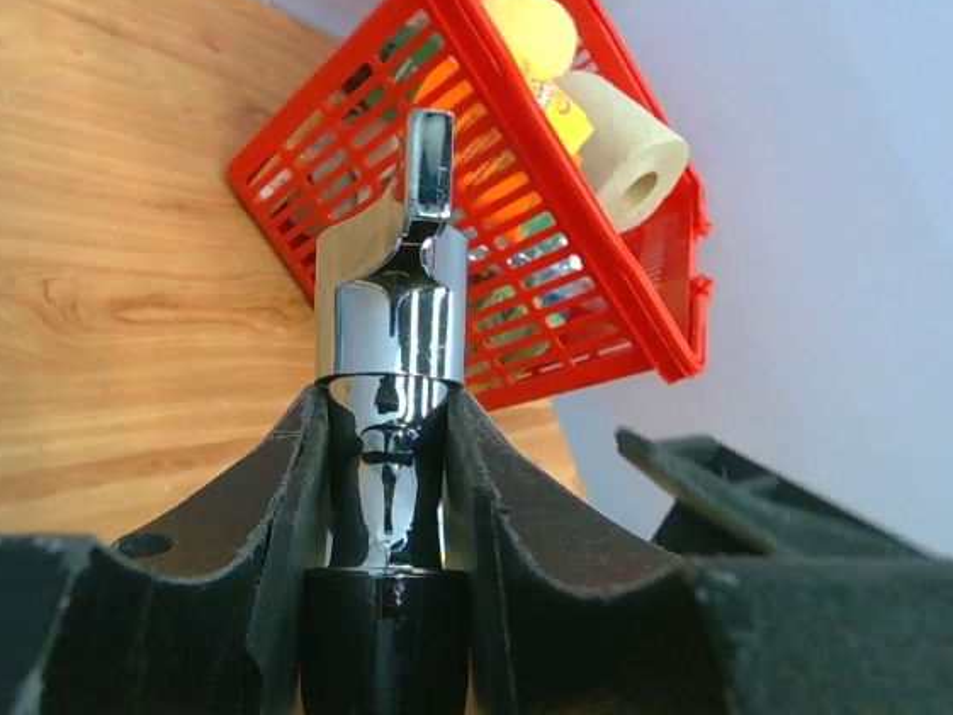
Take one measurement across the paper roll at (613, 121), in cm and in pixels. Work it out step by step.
Physical size ~ 13.0 cm
Opposite edges: (585, 71), (660, 203)
Apparent size = sqrt((660 - 585)**2 + (203 - 71)**2) = 152 px
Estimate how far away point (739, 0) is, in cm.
81.2
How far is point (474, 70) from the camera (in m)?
0.423
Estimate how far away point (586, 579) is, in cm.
6.3
